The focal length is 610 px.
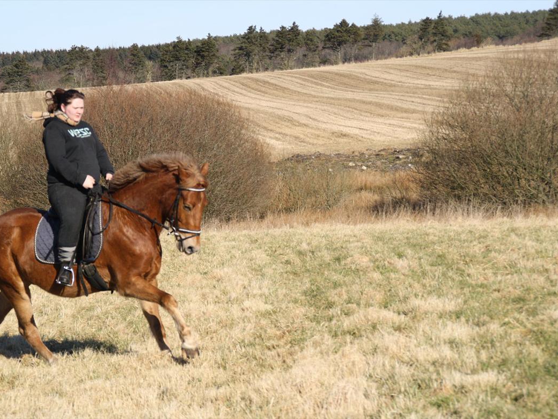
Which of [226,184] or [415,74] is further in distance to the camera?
[415,74]

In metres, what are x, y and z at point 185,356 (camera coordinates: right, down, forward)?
(-1.06, 1.66, 6.92)

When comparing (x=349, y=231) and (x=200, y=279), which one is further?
(x=349, y=231)

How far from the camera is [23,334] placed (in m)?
7.40

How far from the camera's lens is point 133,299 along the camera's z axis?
1065 cm

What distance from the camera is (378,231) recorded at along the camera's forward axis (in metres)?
13.5

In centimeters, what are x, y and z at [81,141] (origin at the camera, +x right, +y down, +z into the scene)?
(-224, -78, 691)

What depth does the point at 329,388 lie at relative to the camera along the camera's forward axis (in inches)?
233

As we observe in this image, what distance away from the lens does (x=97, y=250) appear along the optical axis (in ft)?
22.4

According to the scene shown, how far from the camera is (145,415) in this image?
575 cm

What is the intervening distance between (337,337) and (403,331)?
812 mm

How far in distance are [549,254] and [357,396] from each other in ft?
17.8

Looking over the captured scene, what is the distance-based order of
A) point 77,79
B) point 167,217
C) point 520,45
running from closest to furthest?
point 167,217, point 77,79, point 520,45

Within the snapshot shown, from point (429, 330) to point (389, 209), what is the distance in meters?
14.4

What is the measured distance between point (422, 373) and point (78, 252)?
3927 mm

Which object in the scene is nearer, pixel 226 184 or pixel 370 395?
pixel 370 395

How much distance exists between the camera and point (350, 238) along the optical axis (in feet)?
41.8

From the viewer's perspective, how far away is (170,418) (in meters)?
5.59

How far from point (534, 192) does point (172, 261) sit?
11934 mm

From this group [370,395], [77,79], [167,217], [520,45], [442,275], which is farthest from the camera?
[520,45]

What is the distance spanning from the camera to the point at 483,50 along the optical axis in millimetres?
79742

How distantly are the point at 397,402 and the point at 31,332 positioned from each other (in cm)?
446

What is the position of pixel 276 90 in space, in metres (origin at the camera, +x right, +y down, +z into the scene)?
(-0.32, -12.62, 65.00)
